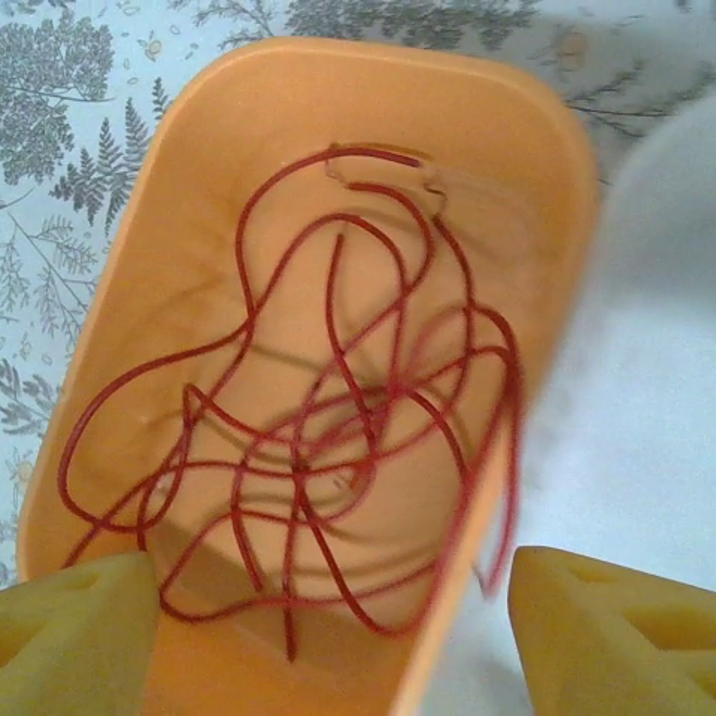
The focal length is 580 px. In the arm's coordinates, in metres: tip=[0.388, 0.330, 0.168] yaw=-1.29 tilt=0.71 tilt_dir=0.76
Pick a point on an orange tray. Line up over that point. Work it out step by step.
Orange tray: pixel (203, 90)
Where the gripper would land: (465, 509)
Error right in the picture ≈ -0.078 m
Error up in the picture ≈ 0.157 m
Picture right, in the arm's axes = (cos(yaw), sin(yaw)) = (cos(-1.29), sin(-1.29)) = (0.277, -0.961)
Picture up, in the arm's axes = (-sin(yaw), cos(yaw)) = (0.961, 0.277)
Move = error right × picture right + error up × picture up = -0.078 × (0.277, -0.961) + 0.157 × (0.961, 0.277) = (0.129, 0.118) m
Target = tip + move = (0.388, 0.330) + (0.129, 0.118) = (0.517, 0.448) m
Distance to move = √(0.129² + 0.118²) = 0.175 m
Lined up before the move (within 0.02 m)? 0.175 ≥ 0.02, so no
